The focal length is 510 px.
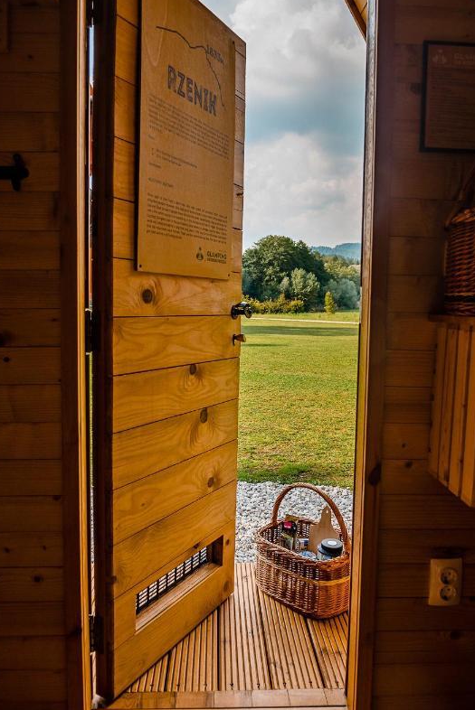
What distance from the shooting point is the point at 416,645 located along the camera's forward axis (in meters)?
1.28

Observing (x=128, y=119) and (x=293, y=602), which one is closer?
(x=128, y=119)

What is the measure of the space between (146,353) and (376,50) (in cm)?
93

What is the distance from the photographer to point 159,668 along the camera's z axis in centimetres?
150

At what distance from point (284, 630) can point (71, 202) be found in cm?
150

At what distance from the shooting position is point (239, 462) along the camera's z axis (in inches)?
152

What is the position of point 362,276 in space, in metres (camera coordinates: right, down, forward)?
(0.31, -0.20, 1.27)

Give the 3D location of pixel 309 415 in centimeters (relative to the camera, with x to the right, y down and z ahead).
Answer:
(71, 60, 493)

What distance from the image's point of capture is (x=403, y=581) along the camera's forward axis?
4.16ft

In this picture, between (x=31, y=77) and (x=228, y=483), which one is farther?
(x=228, y=483)

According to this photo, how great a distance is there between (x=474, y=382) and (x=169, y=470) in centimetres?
91

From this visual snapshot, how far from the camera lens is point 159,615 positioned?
1532 millimetres

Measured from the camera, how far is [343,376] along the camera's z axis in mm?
5655

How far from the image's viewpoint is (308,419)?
4.86 m

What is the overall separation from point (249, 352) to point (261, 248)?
6.18 feet

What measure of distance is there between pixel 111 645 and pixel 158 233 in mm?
1118

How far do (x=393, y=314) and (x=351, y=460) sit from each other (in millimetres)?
3115

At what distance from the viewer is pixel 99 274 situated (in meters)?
1.28

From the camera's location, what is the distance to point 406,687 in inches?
50.7

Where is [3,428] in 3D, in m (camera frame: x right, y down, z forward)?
(-0.54, 0.17, 1.19)

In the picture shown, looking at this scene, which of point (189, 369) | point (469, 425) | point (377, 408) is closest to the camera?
point (469, 425)

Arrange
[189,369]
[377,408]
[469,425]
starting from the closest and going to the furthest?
[469,425], [377,408], [189,369]

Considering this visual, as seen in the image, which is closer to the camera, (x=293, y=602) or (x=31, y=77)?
(x=31, y=77)
